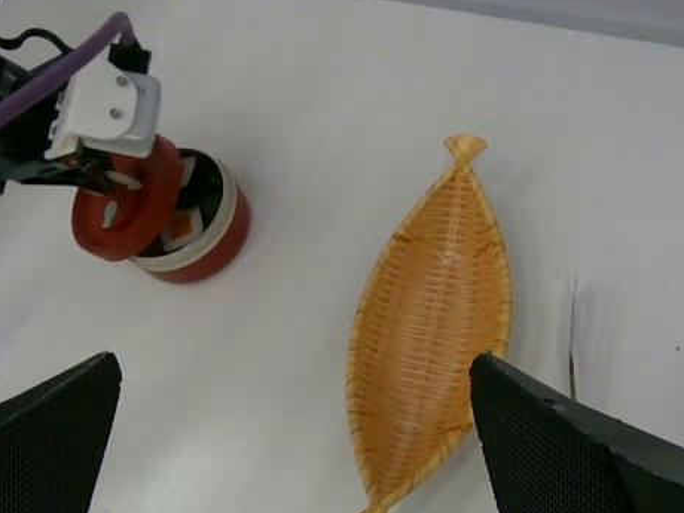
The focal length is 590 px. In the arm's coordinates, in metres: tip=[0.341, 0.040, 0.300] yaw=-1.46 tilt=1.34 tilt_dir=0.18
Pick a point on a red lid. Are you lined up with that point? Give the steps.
Red lid: pixel (139, 213)
Where the gripper would land, going straight down: (406, 483)
Error right in the image: about -0.189 m
Error up in the image: about 0.205 m
Image right, in the arm's axes = (cos(yaw), sin(yaw)) = (cos(-1.46), sin(-1.46)) = (0.111, -0.994)
Image up, in the arm's axes = (-sin(yaw), cos(yaw)) = (0.994, 0.111)
Move = error right * image right + error up * image up = -0.189 * (0.111, -0.994) + 0.205 * (0.994, 0.111) = (0.183, 0.211) m
Target = tip + move = (0.341, 0.040) + (0.183, 0.211) = (0.524, 0.251) m
Length of the move = sqrt(0.183^2 + 0.211^2) = 0.279 m
Lined up (within 0.02 m)? 0.279 >= 0.02, so no
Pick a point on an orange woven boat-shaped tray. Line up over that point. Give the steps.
Orange woven boat-shaped tray: pixel (433, 310)
Where the gripper would land, going straight down: (406, 483)
Error right in the image: about 0.026 m
Error up in the image: about 0.127 m
Image right, in the arm's axes = (cos(yaw), sin(yaw)) = (cos(-1.46), sin(-1.46)) = (0.111, -0.994)
Image up, in the arm's axes = (-sin(yaw), cos(yaw)) = (0.994, 0.111)
Move = error right * image right + error up * image up = 0.026 * (0.111, -0.994) + 0.127 * (0.994, 0.111) = (0.129, -0.012) m
Target = tip + move = (0.341, 0.040) + (0.129, -0.012) = (0.470, 0.028) m
Length of the move = sqrt(0.129^2 + (-0.012)^2) = 0.130 m
Already lined up (within 0.02 m)? 0.130 >= 0.02, so no
